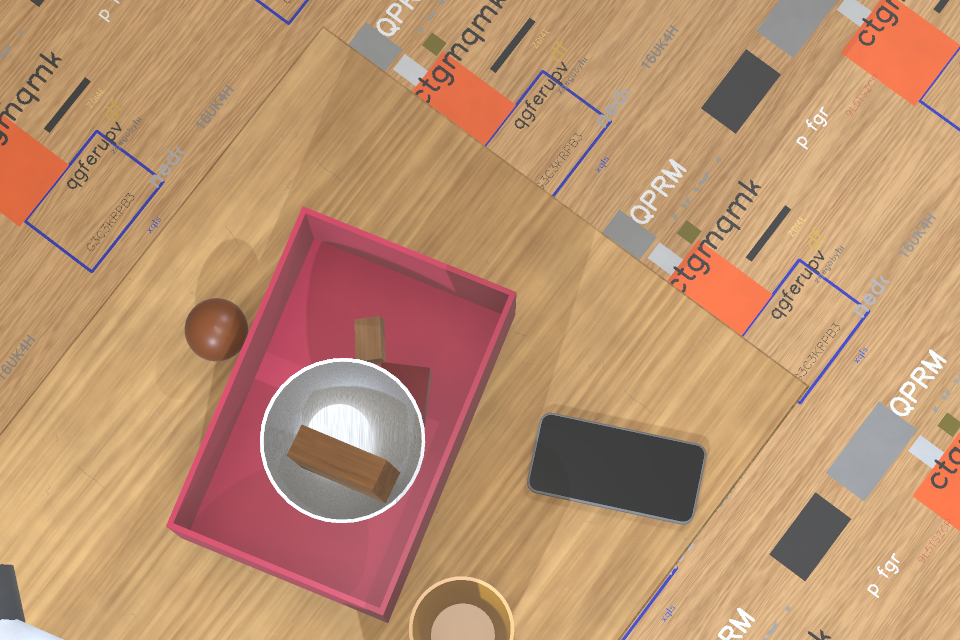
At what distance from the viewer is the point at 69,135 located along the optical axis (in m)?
3.399

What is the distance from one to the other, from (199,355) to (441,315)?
22.1cm

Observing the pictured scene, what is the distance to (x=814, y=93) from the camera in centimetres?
340.3

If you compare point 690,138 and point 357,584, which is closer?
point 357,584

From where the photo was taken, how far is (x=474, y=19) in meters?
3.420

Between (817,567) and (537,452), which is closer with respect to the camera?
(537,452)

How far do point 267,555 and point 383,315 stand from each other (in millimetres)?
239

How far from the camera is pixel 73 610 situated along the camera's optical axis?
249.4cm

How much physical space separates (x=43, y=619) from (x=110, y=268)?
0.940 m

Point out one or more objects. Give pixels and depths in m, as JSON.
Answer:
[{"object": "block", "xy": [370, 339], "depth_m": 2.473}, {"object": "ball", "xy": [216, 329], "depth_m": 2.477}]

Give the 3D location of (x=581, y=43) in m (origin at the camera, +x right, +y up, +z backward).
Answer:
(0.124, 0.337, -3.414)

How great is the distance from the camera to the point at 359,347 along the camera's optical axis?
8.115ft

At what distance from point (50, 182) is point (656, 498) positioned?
1.164 metres

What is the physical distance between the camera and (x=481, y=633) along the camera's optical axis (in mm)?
2485

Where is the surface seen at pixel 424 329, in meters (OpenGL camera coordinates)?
(-0.050, -0.009, -2.530)

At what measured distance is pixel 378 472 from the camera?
238.6 centimetres

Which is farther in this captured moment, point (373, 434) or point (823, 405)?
point (823, 405)

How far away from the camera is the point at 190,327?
2487mm
